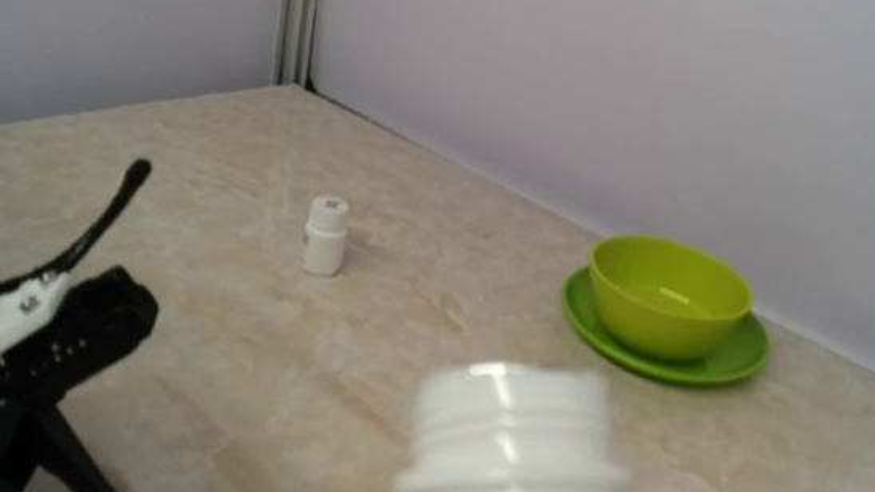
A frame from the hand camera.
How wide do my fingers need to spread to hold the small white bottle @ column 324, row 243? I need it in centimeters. 2.8 centimeters
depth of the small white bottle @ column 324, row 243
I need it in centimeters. 54.8 centimeters
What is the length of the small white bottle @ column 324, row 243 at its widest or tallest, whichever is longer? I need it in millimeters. 54 millimeters
